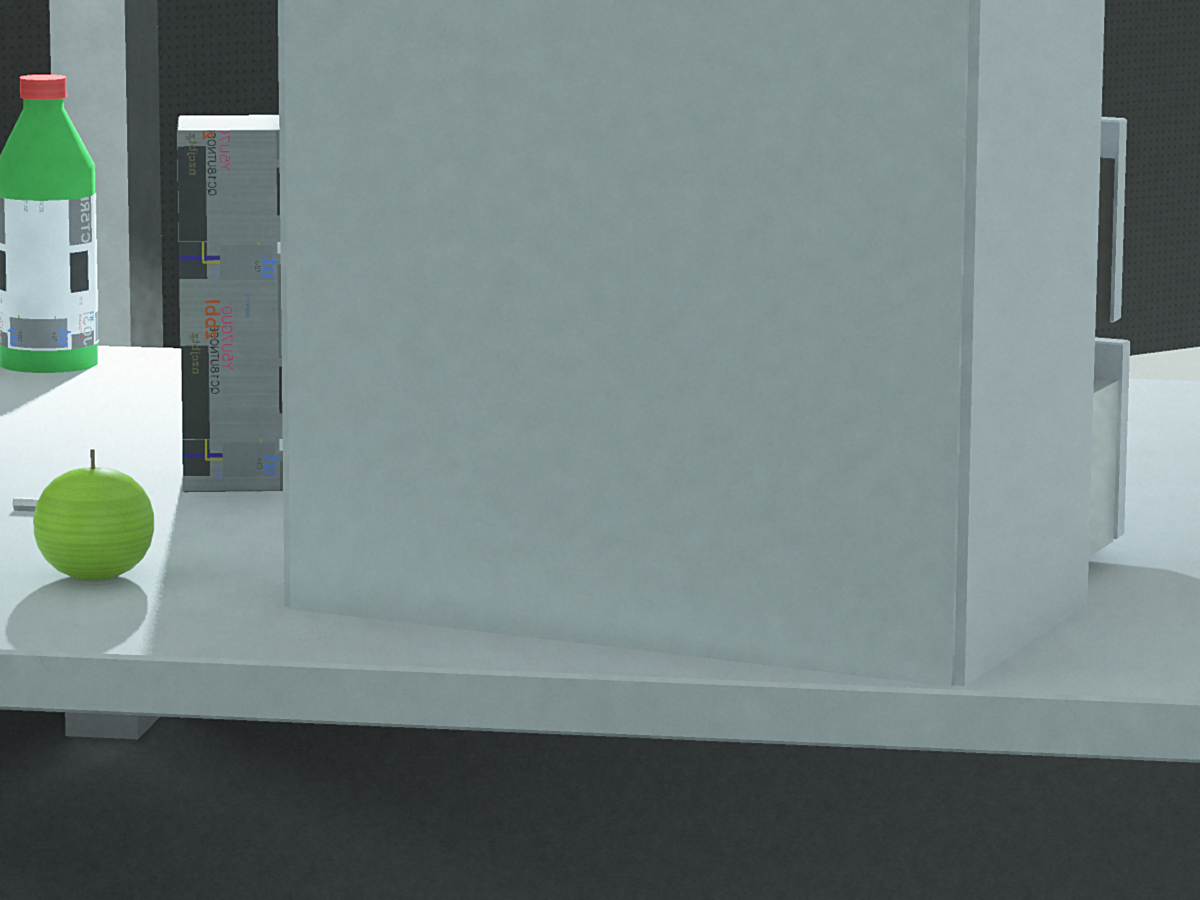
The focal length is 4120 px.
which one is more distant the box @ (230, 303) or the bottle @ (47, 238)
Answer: the bottle
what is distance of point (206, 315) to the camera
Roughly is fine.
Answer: 2.3 metres
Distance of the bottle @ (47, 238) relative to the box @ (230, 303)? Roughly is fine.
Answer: 0.4 metres
